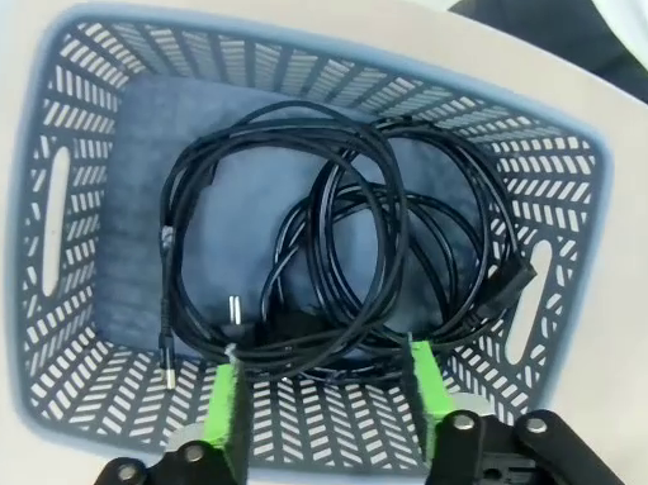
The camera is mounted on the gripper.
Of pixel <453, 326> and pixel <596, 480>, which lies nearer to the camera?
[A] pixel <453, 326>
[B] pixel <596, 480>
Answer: [B] pixel <596, 480>
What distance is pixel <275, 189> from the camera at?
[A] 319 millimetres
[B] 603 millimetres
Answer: [A] 319 millimetres
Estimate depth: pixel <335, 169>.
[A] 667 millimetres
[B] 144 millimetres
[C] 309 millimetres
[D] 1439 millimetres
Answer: [C] 309 millimetres
